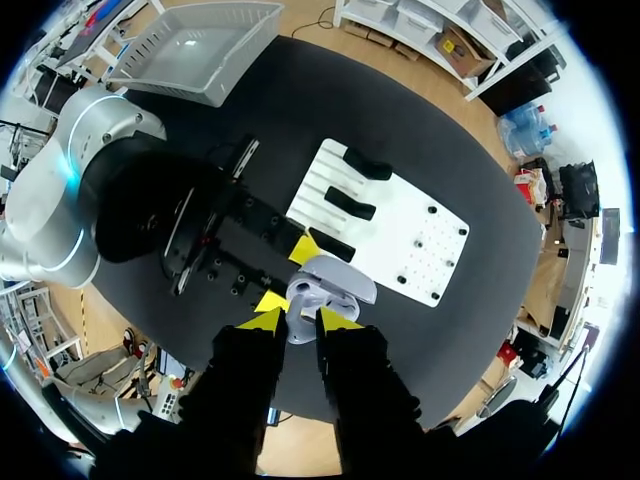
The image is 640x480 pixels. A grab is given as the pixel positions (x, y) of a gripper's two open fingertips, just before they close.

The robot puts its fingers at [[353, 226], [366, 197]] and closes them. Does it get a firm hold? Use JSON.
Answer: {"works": true}

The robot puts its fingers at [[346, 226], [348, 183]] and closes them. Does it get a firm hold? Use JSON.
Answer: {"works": true}

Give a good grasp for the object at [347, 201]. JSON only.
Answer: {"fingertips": [[339, 218], [352, 191]]}

